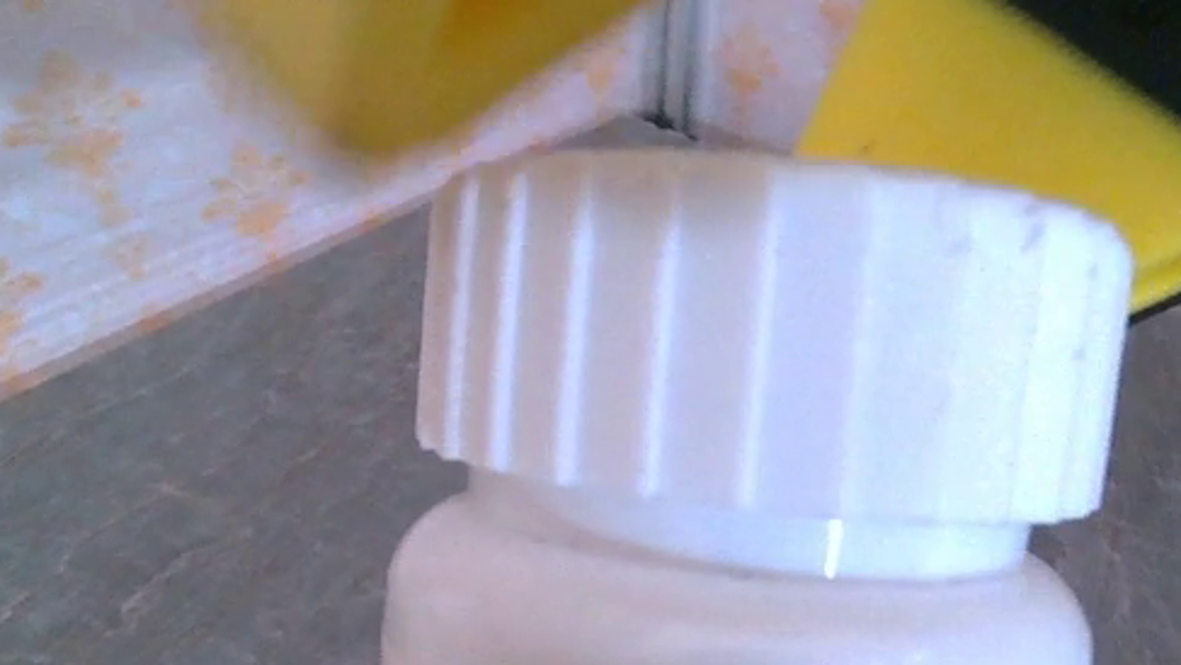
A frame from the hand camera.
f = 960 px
Input: Teleop here, how wide is the ribbed white cap near [750, 331] so I can set the jaws? Reply in plain English.
Output: Probably around 17 millimeters.
Input: distance the ribbed white cap near [750, 331] and the white bottle near [736, 658]
Reply in plain English.
Output: Just about 16 millimeters.
Input: Need to know how long the ribbed white cap near [750, 331] is before moving on. Reply in plain English.
Output: around 42 millimeters
